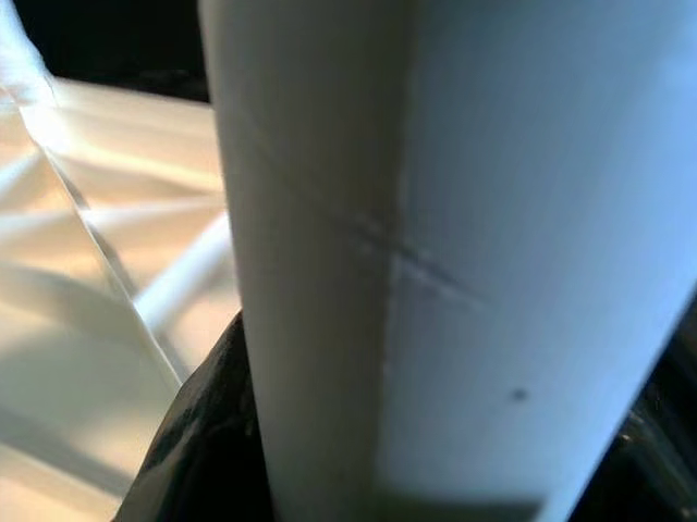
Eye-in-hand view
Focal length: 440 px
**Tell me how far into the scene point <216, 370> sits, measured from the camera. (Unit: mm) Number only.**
65

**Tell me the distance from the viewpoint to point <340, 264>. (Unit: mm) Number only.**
50

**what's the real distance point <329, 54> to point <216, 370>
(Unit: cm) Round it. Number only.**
5

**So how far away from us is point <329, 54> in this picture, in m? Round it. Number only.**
0.04

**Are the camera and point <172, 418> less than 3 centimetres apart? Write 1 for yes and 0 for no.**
0

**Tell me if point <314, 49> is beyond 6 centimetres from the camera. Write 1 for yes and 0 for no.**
0

